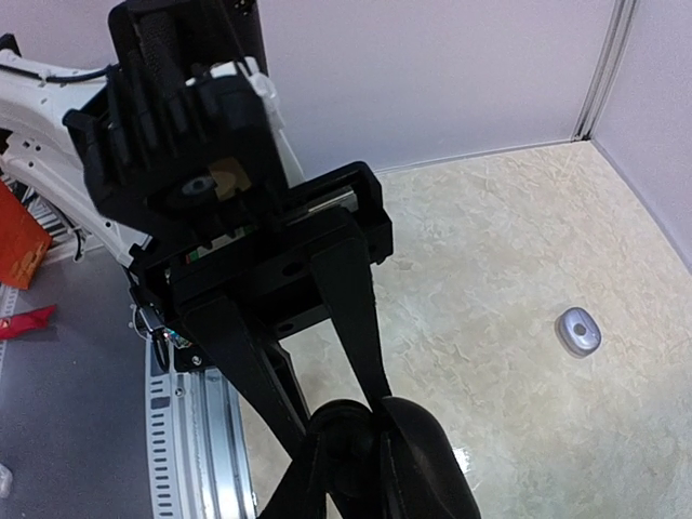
**how far is the small grey oval case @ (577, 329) off the gripper centerline, left or right?
1. 27.6 centimetres left 2. 27.6 centimetres right**
2

**How far in the gripper's pointing direction does the small grey oval case lie beyond the fingertips?
1. 60.7 centimetres 2. 38.4 centimetres 3. 24.3 centimetres 4. 95.9 centimetres**
3

